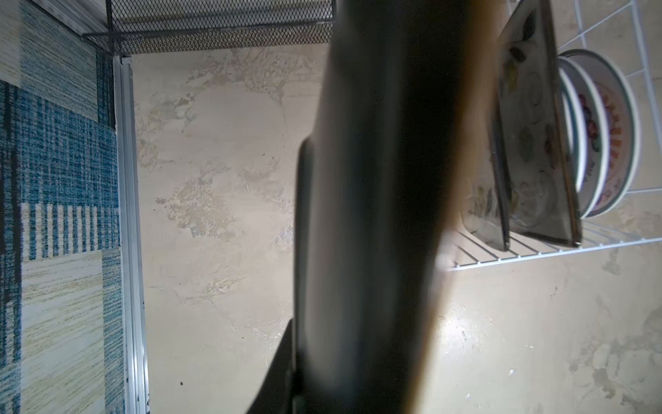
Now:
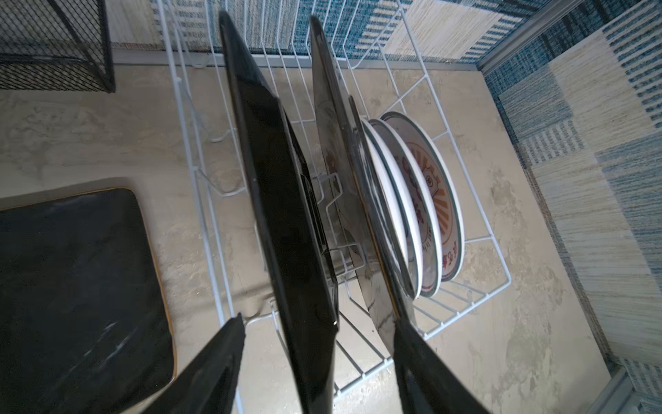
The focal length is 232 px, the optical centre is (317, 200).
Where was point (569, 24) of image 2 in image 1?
out of view
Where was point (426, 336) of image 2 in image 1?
[559, 253]
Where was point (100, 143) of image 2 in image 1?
[310, 82]
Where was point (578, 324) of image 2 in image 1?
out of view
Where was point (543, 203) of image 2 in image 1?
out of view
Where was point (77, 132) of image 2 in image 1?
[297, 73]
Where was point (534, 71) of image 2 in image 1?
out of view
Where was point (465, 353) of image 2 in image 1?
[588, 302]
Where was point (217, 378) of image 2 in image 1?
on the gripper
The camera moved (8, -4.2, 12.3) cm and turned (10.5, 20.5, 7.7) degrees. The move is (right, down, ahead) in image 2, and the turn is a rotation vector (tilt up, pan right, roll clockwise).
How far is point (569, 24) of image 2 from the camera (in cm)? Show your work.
Same point in image 1: out of view, so can't triangulate
Estimated depth ≈ 49.2 cm
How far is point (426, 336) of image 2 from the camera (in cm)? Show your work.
Same point in image 1: (559, 253)
Lens distortion: small, but non-square pixels can throw off triangulation
Estimated depth ≈ 23.3 cm
